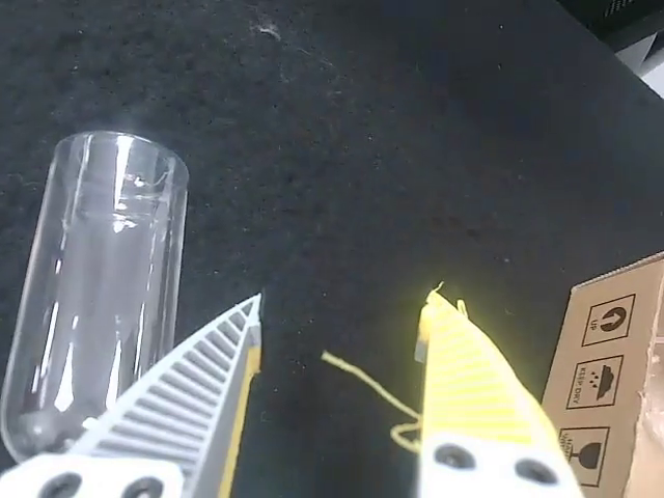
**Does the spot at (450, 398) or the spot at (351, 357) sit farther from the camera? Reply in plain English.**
Comparing how far the spot at (450, 398) and the spot at (351, 357) are from the camera, the farther is the spot at (351, 357).

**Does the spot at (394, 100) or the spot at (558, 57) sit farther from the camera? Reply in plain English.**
Comparing how far the spot at (394, 100) and the spot at (558, 57) are from the camera, the farther is the spot at (558, 57).

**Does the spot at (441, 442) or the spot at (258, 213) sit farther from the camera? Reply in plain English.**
Comparing how far the spot at (441, 442) and the spot at (258, 213) are from the camera, the farther is the spot at (258, 213).

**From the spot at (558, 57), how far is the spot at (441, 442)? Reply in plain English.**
The distance of the spot at (558, 57) from the spot at (441, 442) is about 0.329 m.

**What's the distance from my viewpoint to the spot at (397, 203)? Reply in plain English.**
The spot at (397, 203) appears at a camera distance of 0.232 m.

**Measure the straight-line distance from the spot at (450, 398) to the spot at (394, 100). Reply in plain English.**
Between the spot at (450, 398) and the spot at (394, 100), the distance is 0.197 m.

